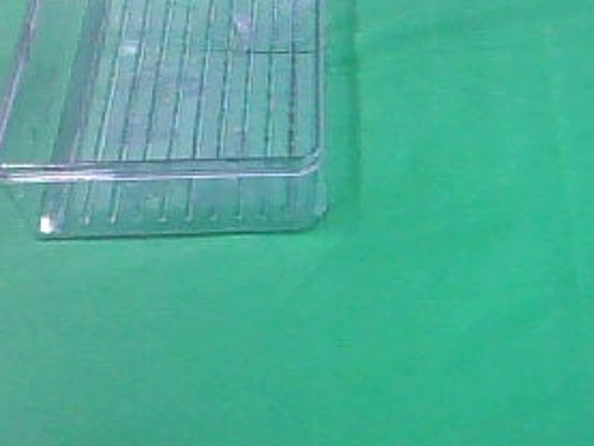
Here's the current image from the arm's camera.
Query: Relative to the camera, is the surface at [498, 249] farther off than the surface at [213, 91]?
Result: Nope.
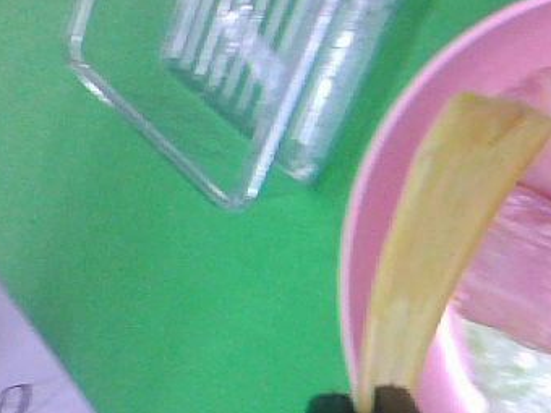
Query: Relative to the camera, is the surface at [380, 230] farther off than the surface at [279, 366]?
Result: Nope.
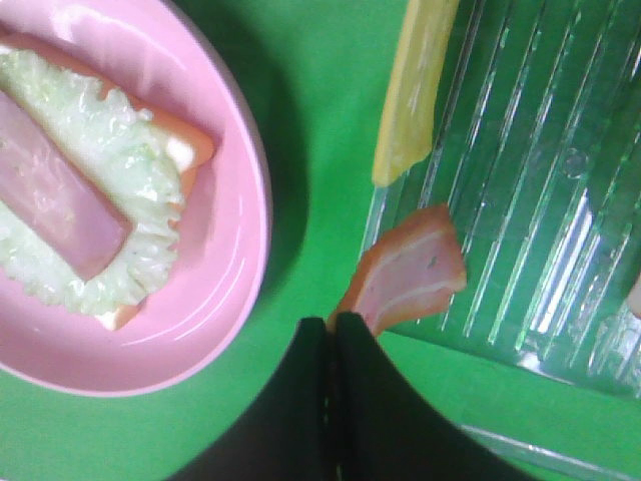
Query: Relative to the camera, is the surface at [2, 242] farther off than the surface at [594, 246]?
Result: Yep.
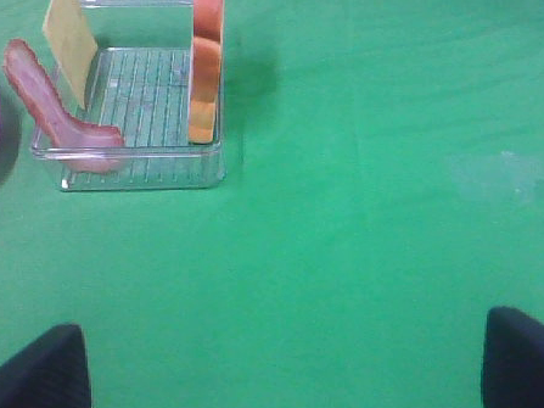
Query: Relative to the camera, is the surface at [342, 383] farther off than the surface at [113, 91]?
Result: Nope.
